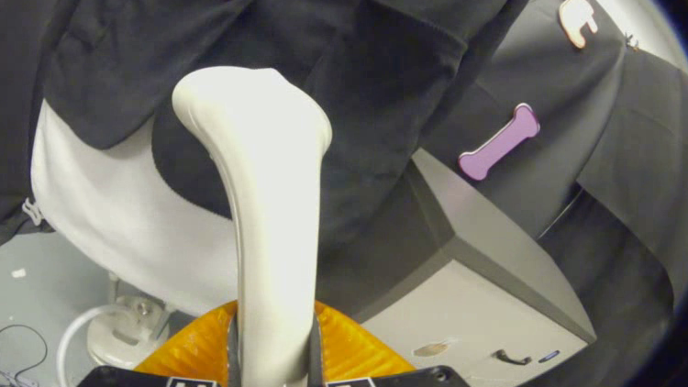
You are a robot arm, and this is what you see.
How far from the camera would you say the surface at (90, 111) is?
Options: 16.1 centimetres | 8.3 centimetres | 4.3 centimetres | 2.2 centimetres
16.1 centimetres
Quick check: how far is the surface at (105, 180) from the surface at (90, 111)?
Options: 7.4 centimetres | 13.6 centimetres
7.4 centimetres
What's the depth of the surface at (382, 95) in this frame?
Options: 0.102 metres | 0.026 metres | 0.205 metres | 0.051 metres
0.205 metres
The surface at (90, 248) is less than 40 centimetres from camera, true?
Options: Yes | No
Yes
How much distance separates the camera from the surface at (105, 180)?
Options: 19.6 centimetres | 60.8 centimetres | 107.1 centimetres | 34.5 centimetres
19.6 centimetres
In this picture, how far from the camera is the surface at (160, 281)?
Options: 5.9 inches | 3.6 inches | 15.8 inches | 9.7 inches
9.7 inches
